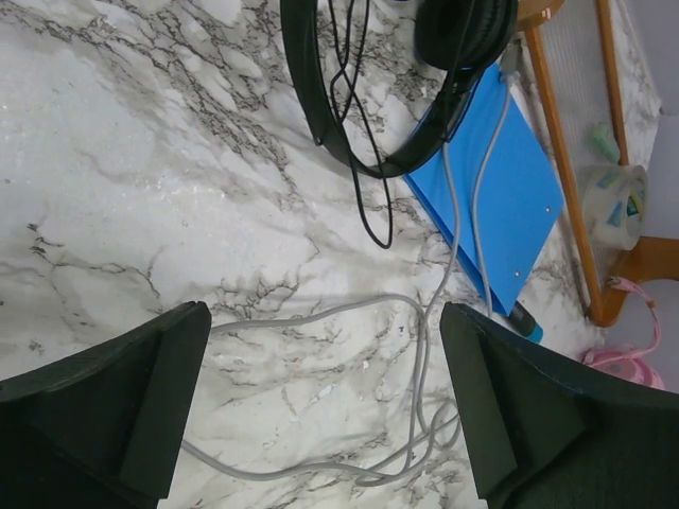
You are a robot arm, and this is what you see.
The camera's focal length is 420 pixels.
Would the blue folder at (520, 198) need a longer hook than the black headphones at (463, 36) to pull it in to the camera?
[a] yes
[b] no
a
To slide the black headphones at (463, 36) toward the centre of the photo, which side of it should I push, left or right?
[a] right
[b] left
a
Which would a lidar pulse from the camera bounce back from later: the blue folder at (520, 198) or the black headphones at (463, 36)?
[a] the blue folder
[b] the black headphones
a
